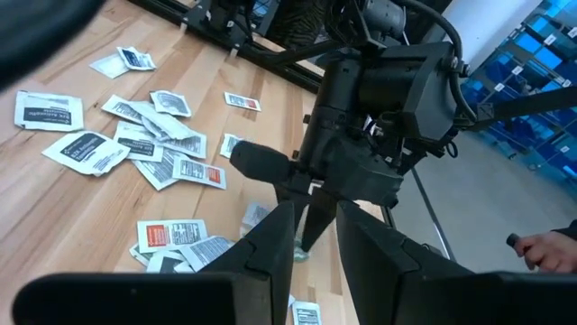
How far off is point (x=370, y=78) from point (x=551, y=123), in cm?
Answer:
527.7
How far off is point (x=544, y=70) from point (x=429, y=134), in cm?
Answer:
461.1
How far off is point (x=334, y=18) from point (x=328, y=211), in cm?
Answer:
17.8
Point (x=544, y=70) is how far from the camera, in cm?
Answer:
354.1
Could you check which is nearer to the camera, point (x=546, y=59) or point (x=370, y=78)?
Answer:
point (x=370, y=78)
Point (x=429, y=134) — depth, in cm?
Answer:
23.6
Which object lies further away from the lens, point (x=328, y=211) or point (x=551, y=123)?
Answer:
point (x=551, y=123)
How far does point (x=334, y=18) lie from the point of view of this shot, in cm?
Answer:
26.2
